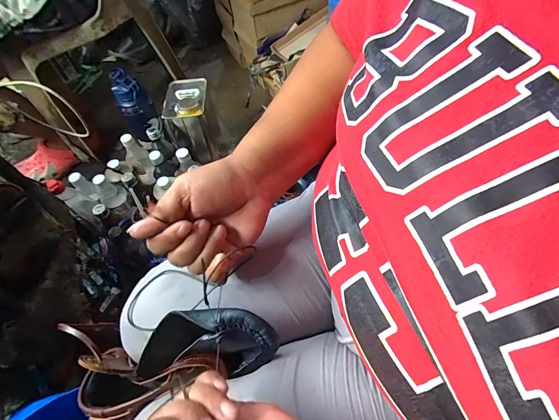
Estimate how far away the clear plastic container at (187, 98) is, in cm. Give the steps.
Edge pixels: (164, 100), (205, 100)
Physical size ≈ 11.3 cm
Size in pixels = 205 − 164 = 41 px
Focal length ≈ 320 px
Distance from the camera = focal length × physical size / size in pixels = 320 × 11.3 / 41 = 88.2 cm
